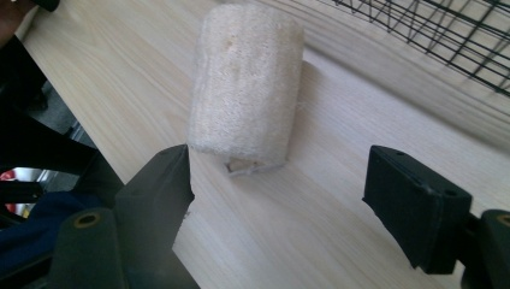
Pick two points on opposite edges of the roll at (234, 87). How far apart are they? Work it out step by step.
Physical span ≈ 5.6 cm
Opposite edges: (196, 83), (297, 94)
Apparent span = √((297 - 196)² + (94 - 83)²) = 102 px
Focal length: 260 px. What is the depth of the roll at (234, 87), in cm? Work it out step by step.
Distance from the camera = focal length · physical span / apparent span = 260 · 5.6 / 102 = 14.3 cm
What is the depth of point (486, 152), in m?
0.133
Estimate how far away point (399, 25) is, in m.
0.159
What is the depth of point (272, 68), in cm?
13.4
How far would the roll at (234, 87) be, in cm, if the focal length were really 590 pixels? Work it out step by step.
Distance from the camera = focal length · physical span / apparent span = 590 · 5.6 / 102 = 32.4 cm
